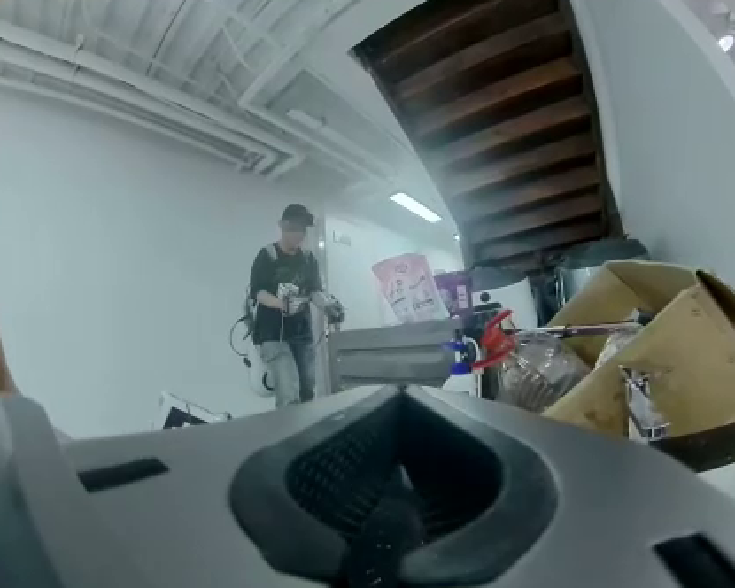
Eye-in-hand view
The photo places the spot at 358,131 at a depth of 2.10 metres.
The scene depth at the spot at 479,252 is 2.49 metres.
The distance between the camera and the spot at 622,224 comes out to 1.61 metres.
As far as I can tell, the spot at 363,107 is 1.68 metres from the camera.
The camera sees the spot at 482,232 at a depth of 2.31 metres.
Relative to the camera, the spot at 287,123 sits at a depth of 1.74 metres.
As the crow flies, the spot at 482,232 to the spot at 555,170 is 0.87 metres.
The depth of the spot at 555,170 is 1.62 metres.
